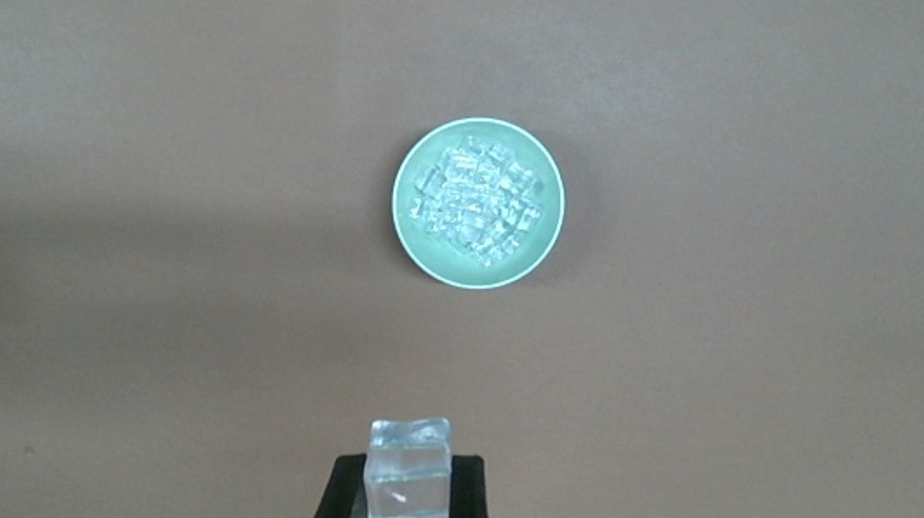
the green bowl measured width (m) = 0.136
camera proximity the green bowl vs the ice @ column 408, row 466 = ice
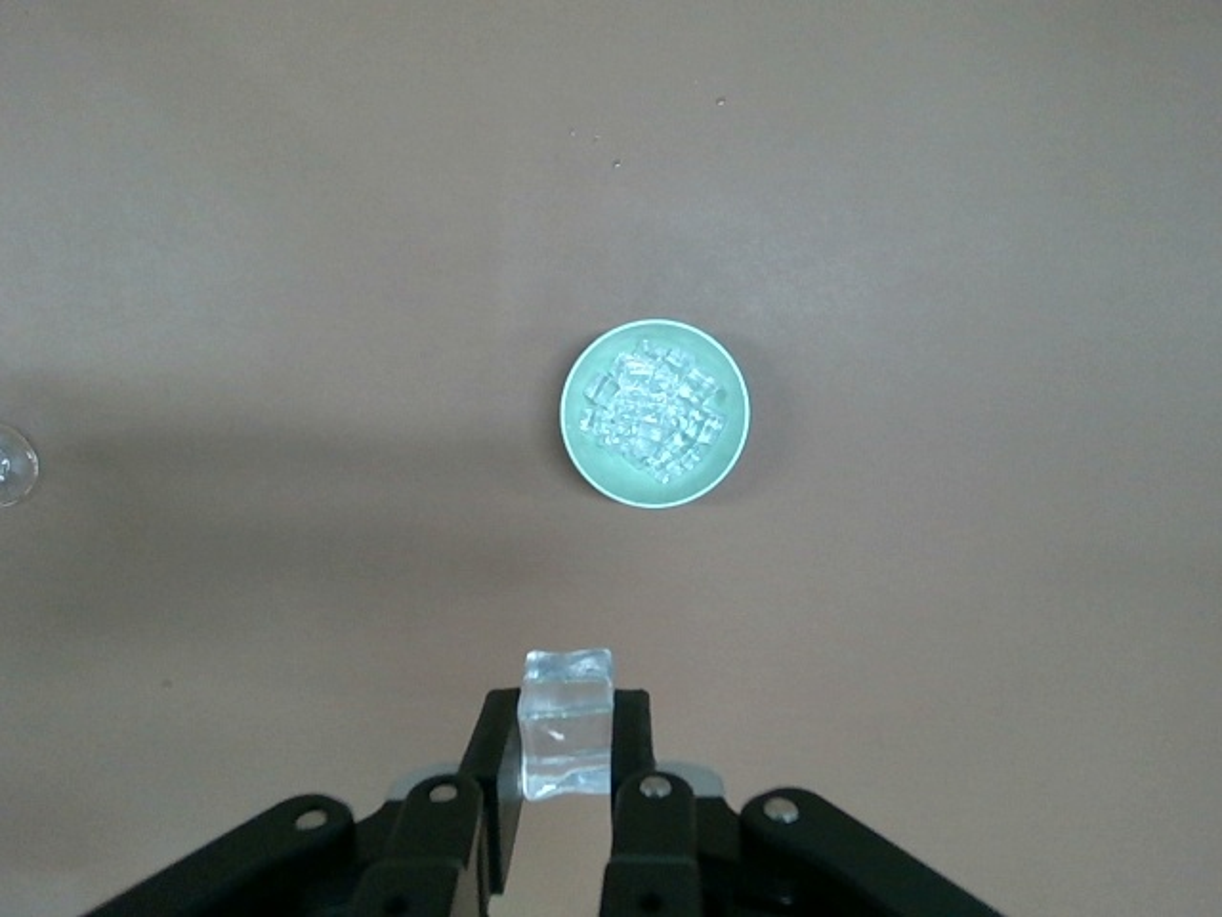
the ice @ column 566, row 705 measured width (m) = 0.017
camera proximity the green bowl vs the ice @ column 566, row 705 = ice
